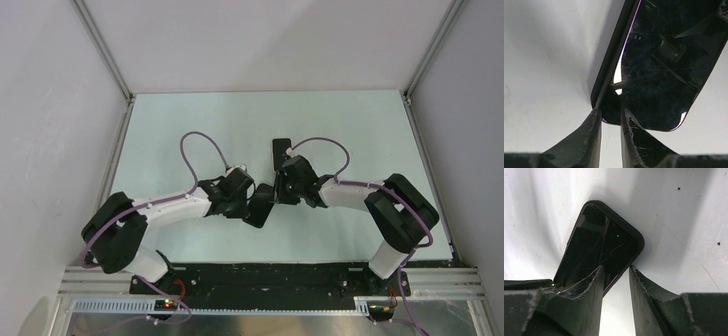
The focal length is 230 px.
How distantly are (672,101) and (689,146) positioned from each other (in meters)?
0.062

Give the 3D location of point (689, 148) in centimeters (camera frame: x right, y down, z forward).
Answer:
(6.7, 5.9, 21.2)

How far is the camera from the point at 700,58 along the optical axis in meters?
0.165

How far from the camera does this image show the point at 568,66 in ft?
0.517

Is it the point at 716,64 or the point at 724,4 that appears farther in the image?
the point at 716,64

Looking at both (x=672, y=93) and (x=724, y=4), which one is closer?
(x=724, y=4)

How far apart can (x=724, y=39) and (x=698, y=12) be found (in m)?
0.030

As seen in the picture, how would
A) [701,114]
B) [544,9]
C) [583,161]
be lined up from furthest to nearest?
1. [701,114]
2. [544,9]
3. [583,161]

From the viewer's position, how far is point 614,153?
193 mm

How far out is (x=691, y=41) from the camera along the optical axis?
0.521 feet

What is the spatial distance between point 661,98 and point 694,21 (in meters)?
0.058

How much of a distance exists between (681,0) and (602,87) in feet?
0.253

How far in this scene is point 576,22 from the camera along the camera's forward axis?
14.7 cm

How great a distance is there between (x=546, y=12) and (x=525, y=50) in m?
0.027

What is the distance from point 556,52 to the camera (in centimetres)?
15.1

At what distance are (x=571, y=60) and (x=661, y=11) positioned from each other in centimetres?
6.7

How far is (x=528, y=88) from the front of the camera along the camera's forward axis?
0.157m

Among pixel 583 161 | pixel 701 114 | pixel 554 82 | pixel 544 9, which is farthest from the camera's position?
pixel 701 114

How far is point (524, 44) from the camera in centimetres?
14.1

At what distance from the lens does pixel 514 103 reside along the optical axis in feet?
0.520

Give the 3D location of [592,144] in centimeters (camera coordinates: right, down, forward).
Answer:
(-0.9, 2.4, 9.2)

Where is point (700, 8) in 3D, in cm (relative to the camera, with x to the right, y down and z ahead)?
(5.5, -5.0, 15.1)

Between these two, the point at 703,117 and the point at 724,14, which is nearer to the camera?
the point at 724,14
